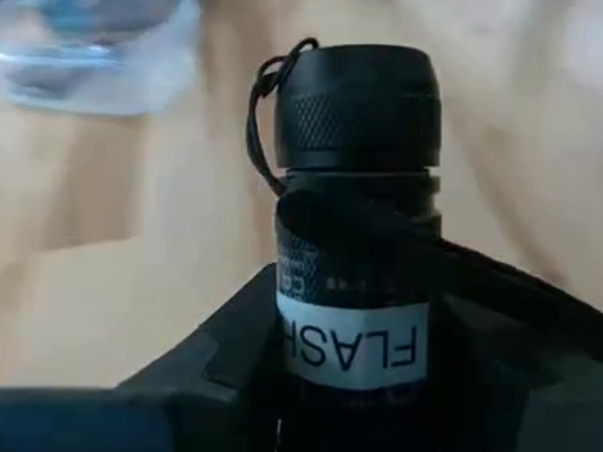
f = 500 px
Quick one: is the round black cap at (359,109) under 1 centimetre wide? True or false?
False
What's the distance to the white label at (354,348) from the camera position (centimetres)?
7.4 centimetres
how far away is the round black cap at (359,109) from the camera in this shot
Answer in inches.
2.9 inches
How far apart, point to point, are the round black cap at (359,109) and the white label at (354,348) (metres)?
0.036 metres
